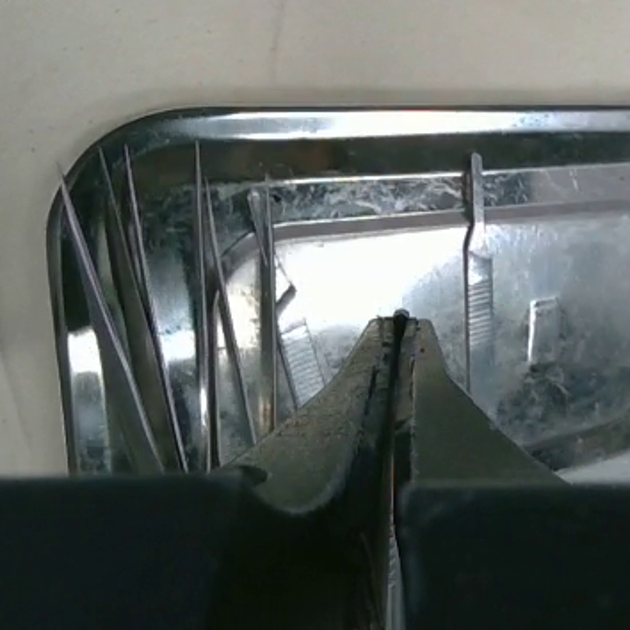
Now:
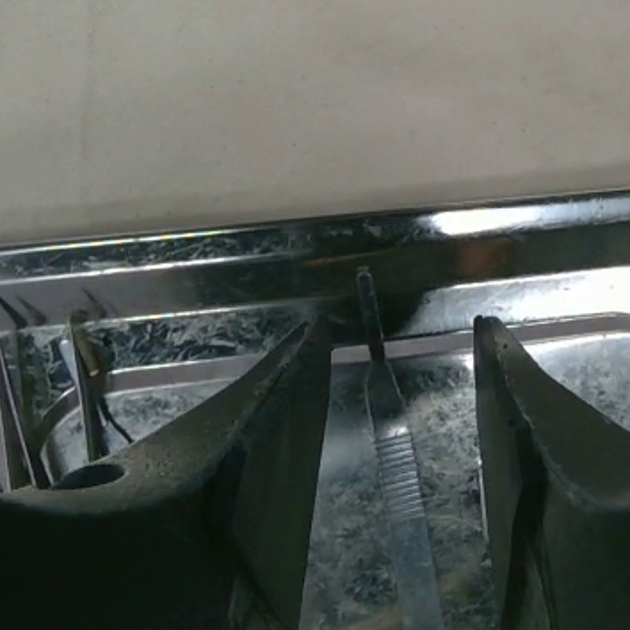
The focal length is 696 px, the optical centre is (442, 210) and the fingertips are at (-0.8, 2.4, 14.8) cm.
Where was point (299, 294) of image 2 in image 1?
[425, 170]
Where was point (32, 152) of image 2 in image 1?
[240, 28]
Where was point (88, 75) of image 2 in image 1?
out of view
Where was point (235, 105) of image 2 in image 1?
[396, 10]
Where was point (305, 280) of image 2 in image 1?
[431, 158]
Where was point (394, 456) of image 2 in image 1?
[478, 297]
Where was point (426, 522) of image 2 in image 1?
[494, 346]
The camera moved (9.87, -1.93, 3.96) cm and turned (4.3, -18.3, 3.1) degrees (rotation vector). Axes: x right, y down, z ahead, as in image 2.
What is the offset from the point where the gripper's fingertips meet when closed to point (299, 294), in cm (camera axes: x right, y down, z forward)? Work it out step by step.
Match in image 1: (425, 170)
Lens distortion: small
With the camera's turn undone = (425, 170) rotated by (-4.3, 18.3, -3.1) degrees = (652, 217)
Shift in x = 652 - 299 = 353 px
Pixels from centre = 652 - 442 = 210 px
Depth = (focal length · move right - pixels from centre · move ahead) / shift = (696 · 9.87 - 210 · 3.96) / 353 = (6869.52 - 831.6) / 353 = 6037.92 / 353 = 17.1 cm
Right of the camera = (x - centre x) · depth / focal length = (299 - 442) · 17.1 / 696 = -3.5 cm
Down from the camera = (y - centre y) · depth / focal length = (294 - 210) · 17.1 / 696 = 2.1 cm
Offset = (right, down, depth) - fingertips = (-3.5, 2.1, 17.1) - (-0.8, 2.4, 14.8) = (-2.7, -0.3, 2.3) cm
Would the fingertips close on that exact spot? no
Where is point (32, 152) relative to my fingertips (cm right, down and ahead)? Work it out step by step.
Match in image 1: (240, 28)
Lens distortion: small
With the camera's turn undone = (240, 28) rotated by (-4.3, 18.3, -3.1) degrees = (461, 94)
Shift in x = 461 - 32 = 429 px
Pixels from centre = 461 - 442 = 19 px
Depth = (focal length · move right - pixels from centre · move ahead) / shift = (696 · 9.87 - 19 · 3.96) / 429 = (6869.52 - 75.24) / 429 = 6794.28 / 429 = 15.8 cm
Right of the camera = (x - centre x) · depth / focal length = (32 - 442) · 15.8 / 696 = -9.3 cm
Down from the camera = (y - centre y) · depth / focal length = (152 - 210) · 15.8 / 696 = -1.3 cm
Offset = (right, down, depth) - fingertips = (-9.3, -1.3, 15.8) - (-0.8, 2.4, 14.8) = (-8.5, -3.7, 1.0) cm
Would the fingertips close on that exact spot? no
